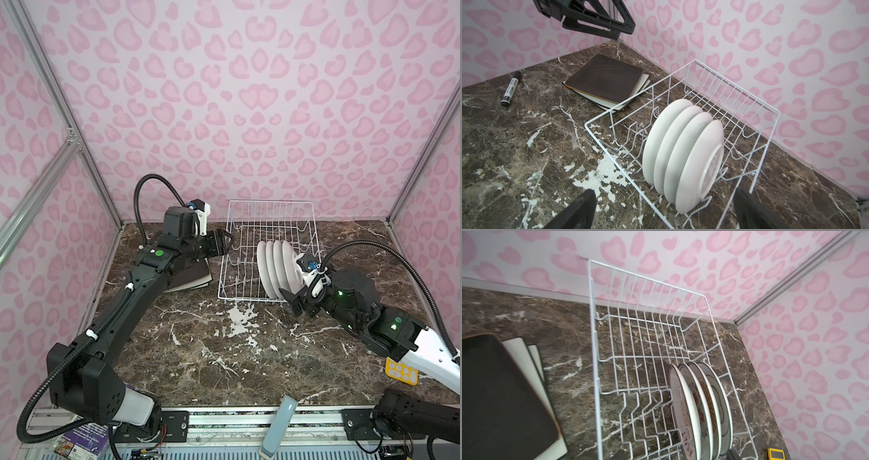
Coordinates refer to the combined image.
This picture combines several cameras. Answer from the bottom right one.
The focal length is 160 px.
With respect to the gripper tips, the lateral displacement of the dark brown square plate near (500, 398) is 26.1 cm to the left.
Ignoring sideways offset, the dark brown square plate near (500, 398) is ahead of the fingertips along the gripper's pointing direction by 13.4 cm.
